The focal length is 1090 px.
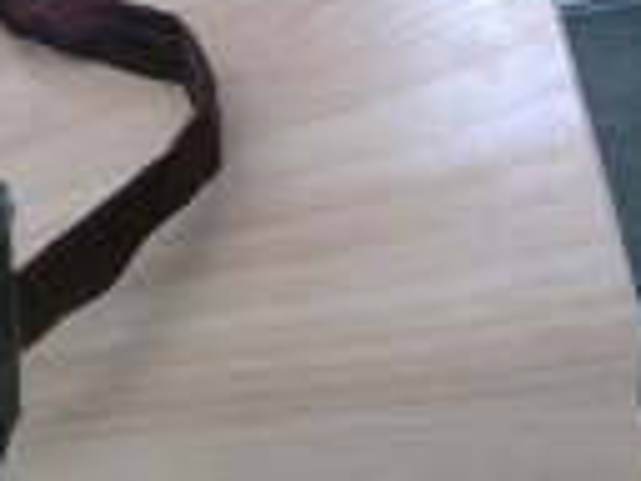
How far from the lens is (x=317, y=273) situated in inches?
6.93

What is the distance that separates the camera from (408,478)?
0.146m

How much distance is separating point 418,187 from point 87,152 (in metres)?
0.068

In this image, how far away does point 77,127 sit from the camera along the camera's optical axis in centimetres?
21.9

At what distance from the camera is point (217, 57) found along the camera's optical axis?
0.744 feet

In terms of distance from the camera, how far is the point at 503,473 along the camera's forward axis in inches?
5.68

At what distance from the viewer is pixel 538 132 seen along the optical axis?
19.0cm

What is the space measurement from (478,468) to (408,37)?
0.332 feet

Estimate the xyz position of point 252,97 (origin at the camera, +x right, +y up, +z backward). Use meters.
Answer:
(-0.014, 0.028, -0.214)

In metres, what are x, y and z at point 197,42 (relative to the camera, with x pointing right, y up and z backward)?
(-0.025, 0.040, -0.217)

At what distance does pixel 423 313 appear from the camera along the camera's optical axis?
0.545 feet

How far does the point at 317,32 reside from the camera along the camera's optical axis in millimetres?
225

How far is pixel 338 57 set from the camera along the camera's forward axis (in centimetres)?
21.8

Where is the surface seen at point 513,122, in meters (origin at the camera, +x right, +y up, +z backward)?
(0.033, 0.021, -0.193)
